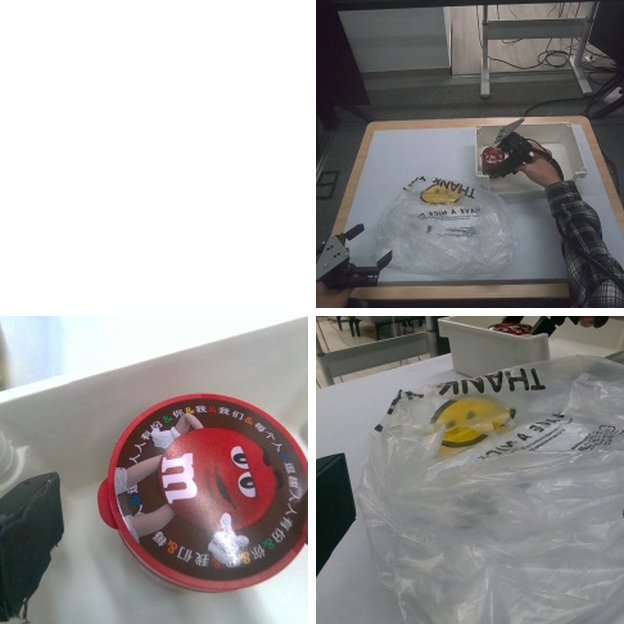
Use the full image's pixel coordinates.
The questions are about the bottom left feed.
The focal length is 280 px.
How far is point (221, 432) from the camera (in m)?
0.091
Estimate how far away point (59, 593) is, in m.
0.136
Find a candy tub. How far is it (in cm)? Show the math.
Pixel: (211, 492)
Opposite edges: (136, 418), (284, 567)
Span in pixels = √((284 - 136)² + (567 - 418)²) = 210 px
Real span ≈ 6.3 cm
Distance = focal length × real span / span in pixels = 280 × 6.3 / 210 = 8.4 cm
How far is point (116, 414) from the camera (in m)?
0.114
